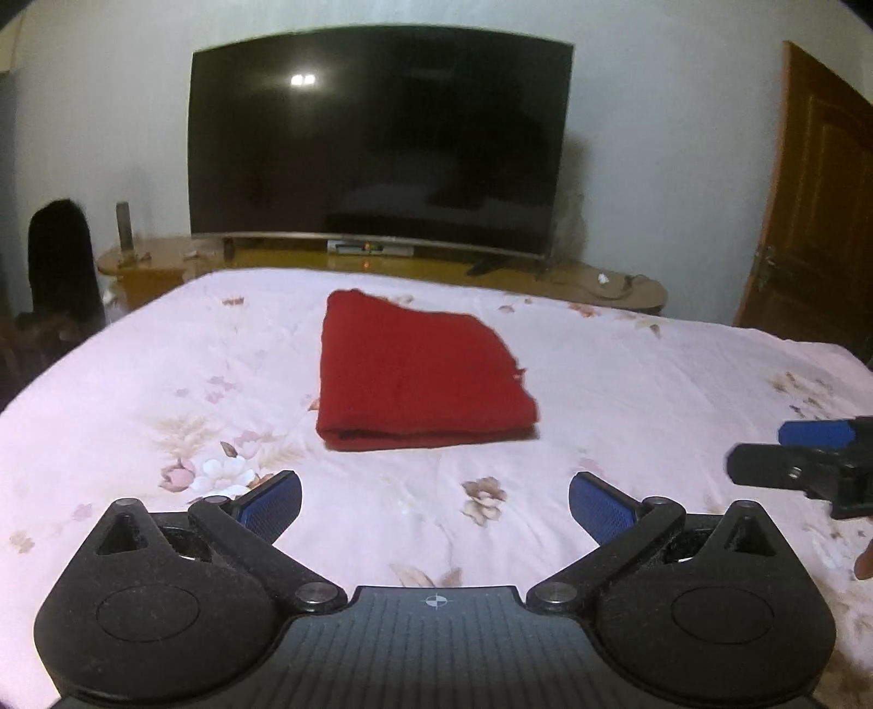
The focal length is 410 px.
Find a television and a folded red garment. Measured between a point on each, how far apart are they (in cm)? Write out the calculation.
Television: pixel (382, 142), depth ~ 104.6 cm
Folded red garment: pixel (414, 376), depth ~ 47.8 cm
Offset across the image ~ 70.1 cm
Depth offset = 104.6 - 47.8 = 56.8 cm
Distance = sqrt(offset across the image**2 + depth offset**2) = sqrt(70.1**2 + 56.8**2) = 90.2 cm
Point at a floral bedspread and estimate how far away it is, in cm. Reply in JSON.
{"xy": [163, 354], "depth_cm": 47.7}
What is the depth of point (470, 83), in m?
0.942
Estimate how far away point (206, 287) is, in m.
0.675
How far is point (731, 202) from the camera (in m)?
1.224
